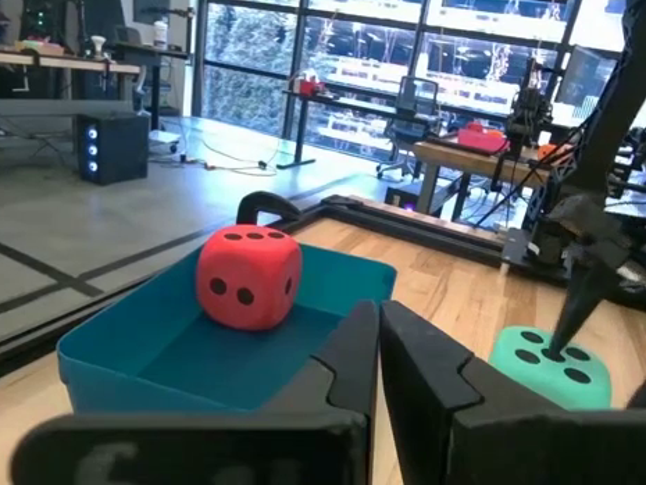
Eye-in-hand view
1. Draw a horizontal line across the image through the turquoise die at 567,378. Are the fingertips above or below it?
Above.
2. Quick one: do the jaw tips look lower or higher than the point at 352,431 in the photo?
Higher.
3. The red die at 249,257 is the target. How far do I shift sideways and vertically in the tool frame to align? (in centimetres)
Left by 9.1 centimetres, down by 9.5 centimetres.
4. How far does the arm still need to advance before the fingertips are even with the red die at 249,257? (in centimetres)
27.0 centimetres.
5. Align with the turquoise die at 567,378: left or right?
Right.
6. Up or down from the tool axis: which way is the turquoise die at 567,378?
Down.
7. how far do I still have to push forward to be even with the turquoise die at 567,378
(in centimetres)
15.5 centimetres.
